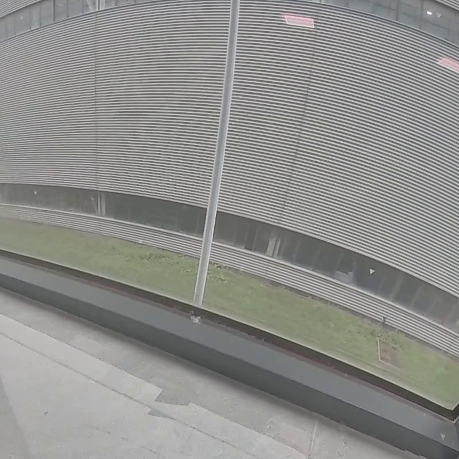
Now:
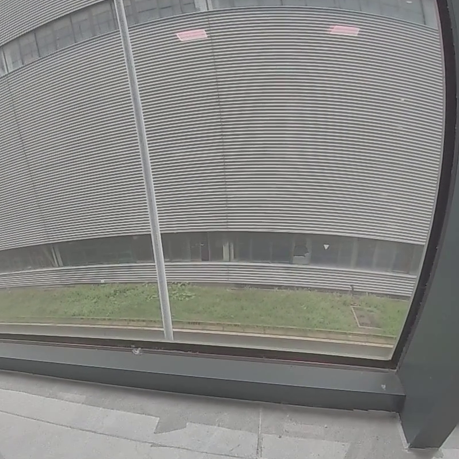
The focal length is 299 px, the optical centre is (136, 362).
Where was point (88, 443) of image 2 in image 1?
[120, 409]
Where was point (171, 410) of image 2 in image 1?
[220, 396]
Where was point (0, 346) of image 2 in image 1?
[38, 274]
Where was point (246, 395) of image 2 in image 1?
[305, 403]
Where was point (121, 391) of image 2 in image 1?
[167, 359]
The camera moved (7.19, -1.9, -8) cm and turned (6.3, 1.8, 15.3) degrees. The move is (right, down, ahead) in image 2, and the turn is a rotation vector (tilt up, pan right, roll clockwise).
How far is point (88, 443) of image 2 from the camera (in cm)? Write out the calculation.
Match in image 1: (120, 409)
Lens distortion: small
Corrected for the turn = (120, 409) rotated by (-6.3, -1.8, -15.3) degrees = (128, 447)
Disparity in x = 128 − 88 = 40 px
Pixels from centre = 128 − 136 = -8 px
Depth = (focal length × move right − pixels from centre × move ahead) / disparity = (299 × 7.19 − (-8) × (-8)) / 40 = (2149.81 − 64) / 40 = 2085.81 / 40 = 52.1 cm
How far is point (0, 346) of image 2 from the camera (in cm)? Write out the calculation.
Match in image 1: (38, 274)
Lens distortion: too large to triangulate
Estimated depth ≈ 73.6 cm
